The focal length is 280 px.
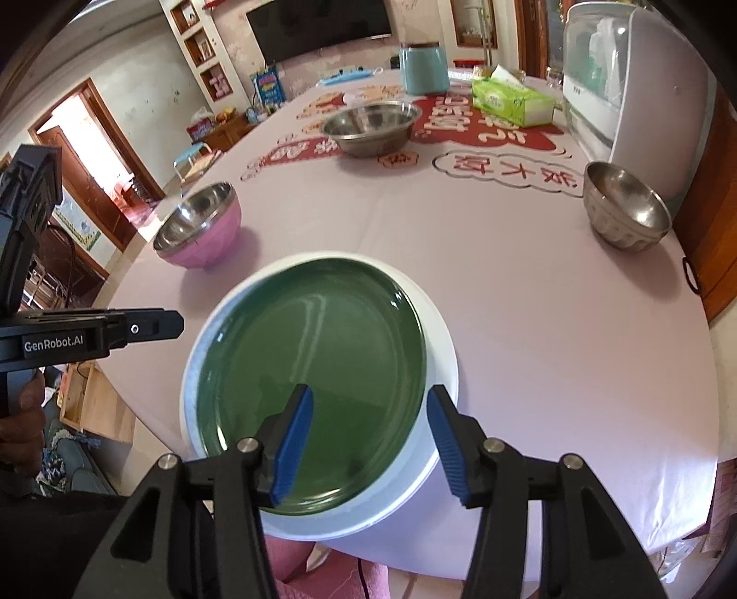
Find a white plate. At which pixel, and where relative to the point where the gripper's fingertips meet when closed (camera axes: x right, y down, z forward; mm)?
(441, 349), offset (46, -16, 49)

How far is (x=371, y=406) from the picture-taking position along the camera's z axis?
152 mm

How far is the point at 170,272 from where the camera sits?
332 mm

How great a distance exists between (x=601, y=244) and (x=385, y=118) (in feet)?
1.203

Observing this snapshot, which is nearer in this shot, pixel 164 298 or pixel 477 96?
pixel 164 298

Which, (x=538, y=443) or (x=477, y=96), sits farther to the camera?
(x=477, y=96)

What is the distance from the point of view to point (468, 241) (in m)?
0.244

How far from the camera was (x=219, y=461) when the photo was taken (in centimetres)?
6.5

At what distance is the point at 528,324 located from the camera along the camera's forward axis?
7.55 inches

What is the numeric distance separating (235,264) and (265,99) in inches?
99.62

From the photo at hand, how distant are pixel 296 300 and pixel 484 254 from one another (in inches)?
6.50

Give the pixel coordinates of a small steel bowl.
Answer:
[623, 207]

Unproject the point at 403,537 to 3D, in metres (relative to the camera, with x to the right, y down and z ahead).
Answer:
(0.021, 0.140, 0.138)

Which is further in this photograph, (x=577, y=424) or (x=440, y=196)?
(x=440, y=196)

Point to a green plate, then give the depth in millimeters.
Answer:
(318, 363), 177 millimeters

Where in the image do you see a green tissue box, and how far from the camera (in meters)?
(511, 101), 0.322 meters

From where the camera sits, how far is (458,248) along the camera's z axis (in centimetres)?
24.1

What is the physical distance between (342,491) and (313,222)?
270 millimetres

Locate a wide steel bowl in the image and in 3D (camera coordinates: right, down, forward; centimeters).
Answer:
[371,124], at (0.2, -31.7, 38.4)

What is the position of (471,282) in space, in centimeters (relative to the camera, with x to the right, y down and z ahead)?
(8.4, -2.9, 22.1)

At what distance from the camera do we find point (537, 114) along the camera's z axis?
329 millimetres

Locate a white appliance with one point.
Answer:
(635, 83)

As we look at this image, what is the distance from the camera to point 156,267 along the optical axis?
1.161ft
